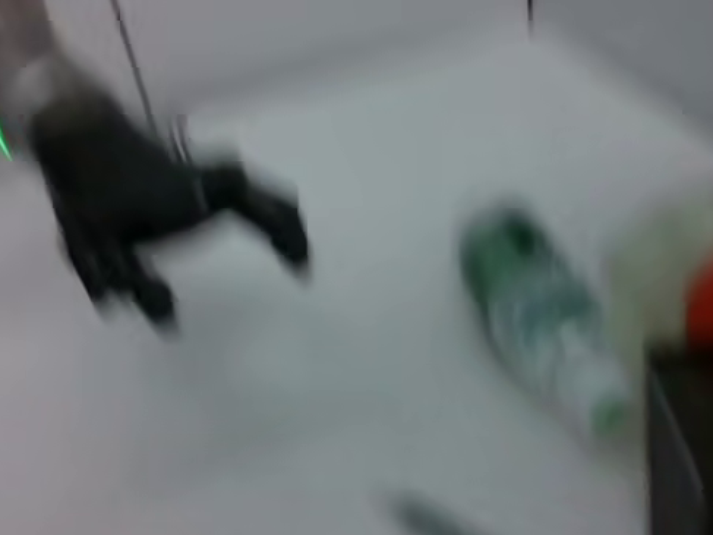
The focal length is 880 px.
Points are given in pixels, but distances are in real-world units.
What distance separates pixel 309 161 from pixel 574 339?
0.312 m

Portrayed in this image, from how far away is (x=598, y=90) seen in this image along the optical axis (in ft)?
2.259

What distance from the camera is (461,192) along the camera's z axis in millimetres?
613

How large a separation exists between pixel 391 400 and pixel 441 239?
0.465ft

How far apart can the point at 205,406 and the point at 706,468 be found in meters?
0.287

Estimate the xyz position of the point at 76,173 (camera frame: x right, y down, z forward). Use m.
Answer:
(-0.130, -0.044, 0.426)

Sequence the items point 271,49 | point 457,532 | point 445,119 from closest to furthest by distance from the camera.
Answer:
1. point 457,532
2. point 445,119
3. point 271,49

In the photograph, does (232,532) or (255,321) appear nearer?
(232,532)

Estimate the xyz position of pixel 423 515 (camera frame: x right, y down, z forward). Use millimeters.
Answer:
(31, 116, 413)

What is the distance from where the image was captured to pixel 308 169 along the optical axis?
0.669 m

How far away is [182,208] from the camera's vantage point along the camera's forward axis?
426 mm

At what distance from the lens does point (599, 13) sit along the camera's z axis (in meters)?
0.787

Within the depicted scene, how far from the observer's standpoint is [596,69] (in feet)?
2.340

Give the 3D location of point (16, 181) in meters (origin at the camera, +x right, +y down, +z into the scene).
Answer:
(-0.267, -0.068, 0.726)

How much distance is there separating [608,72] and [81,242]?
1.496 ft

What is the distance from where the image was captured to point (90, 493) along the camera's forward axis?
46.1 cm

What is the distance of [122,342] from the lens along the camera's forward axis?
0.550 m

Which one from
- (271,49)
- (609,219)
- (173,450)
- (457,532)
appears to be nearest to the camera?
(457,532)

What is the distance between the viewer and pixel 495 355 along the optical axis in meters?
0.486

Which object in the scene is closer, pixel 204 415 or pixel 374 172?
pixel 204 415

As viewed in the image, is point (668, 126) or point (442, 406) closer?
point (442, 406)

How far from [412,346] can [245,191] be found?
13.9 cm

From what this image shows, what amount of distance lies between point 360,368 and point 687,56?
402mm
